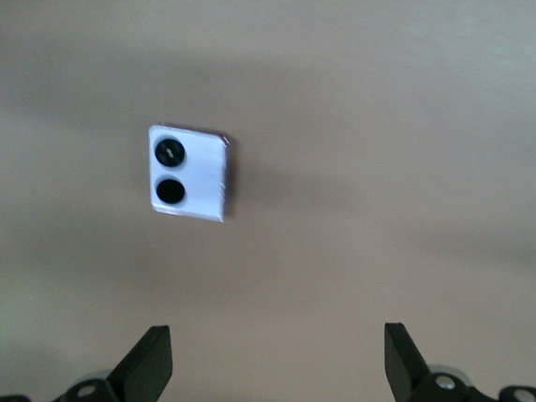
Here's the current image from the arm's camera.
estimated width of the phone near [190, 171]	0.07 metres
